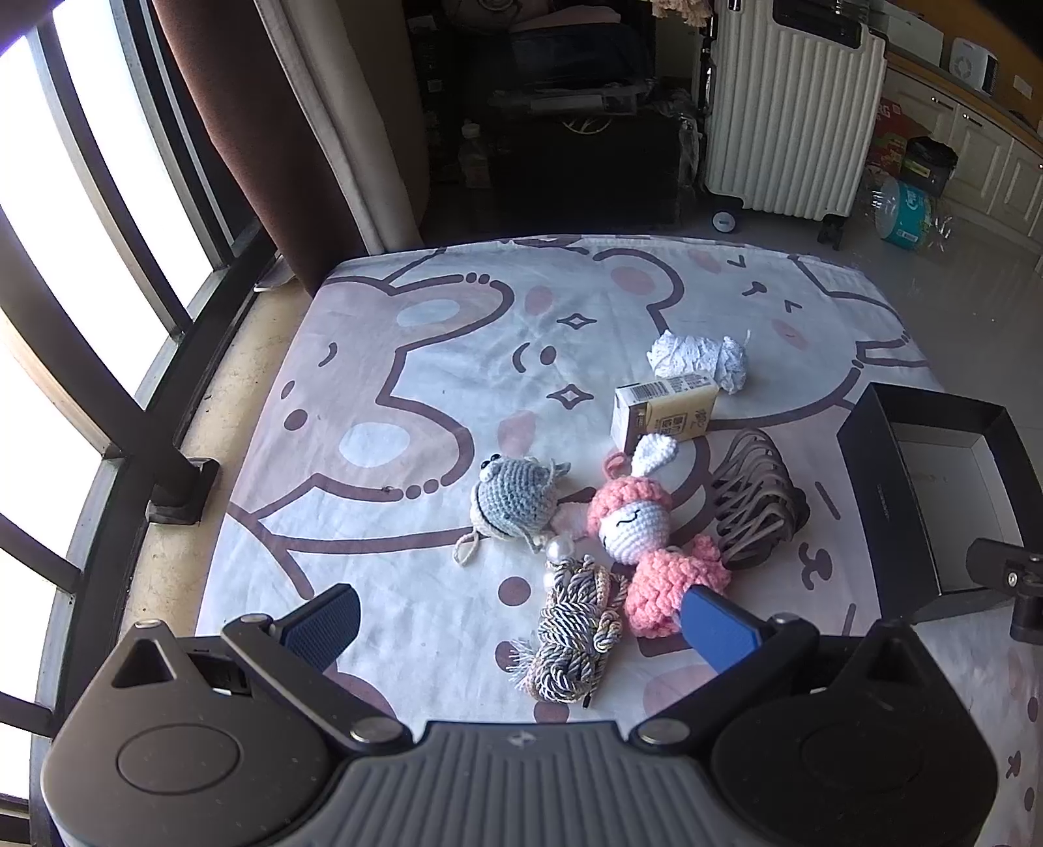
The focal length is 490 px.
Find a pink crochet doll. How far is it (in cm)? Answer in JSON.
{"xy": [646, 528], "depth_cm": 28.1}
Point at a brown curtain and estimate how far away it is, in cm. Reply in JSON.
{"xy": [260, 131], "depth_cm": 34.1}
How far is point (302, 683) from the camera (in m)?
0.069
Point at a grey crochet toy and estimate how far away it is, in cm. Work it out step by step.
Position in the image: (515, 498)
Endpoints: (471, 504), (551, 520)
Span in the image = √((551 - 471)² + (520 - 504)²) = 82 px
Actual span ≈ 5.3 cm
Depth = focal length · actual span / span in the image = 490 · 5.3 / 82 = 31.7 cm
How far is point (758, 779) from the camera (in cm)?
4.7
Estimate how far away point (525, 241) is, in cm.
52.6
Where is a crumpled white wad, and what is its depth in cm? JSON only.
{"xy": [698, 355], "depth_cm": 36.4}
